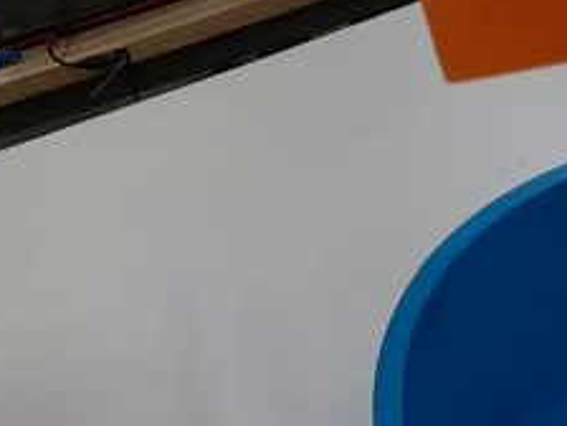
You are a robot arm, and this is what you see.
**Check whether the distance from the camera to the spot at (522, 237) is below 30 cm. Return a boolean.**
true

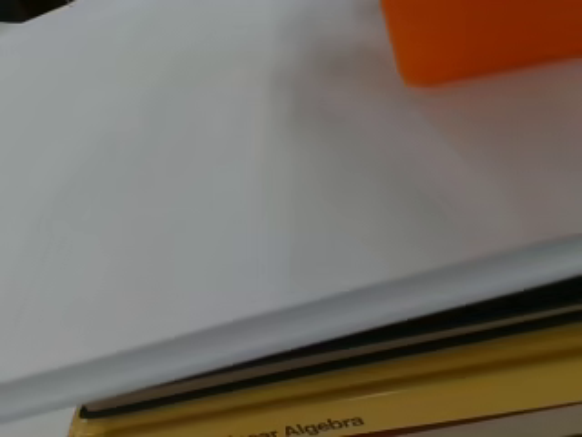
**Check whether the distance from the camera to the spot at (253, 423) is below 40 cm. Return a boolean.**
true

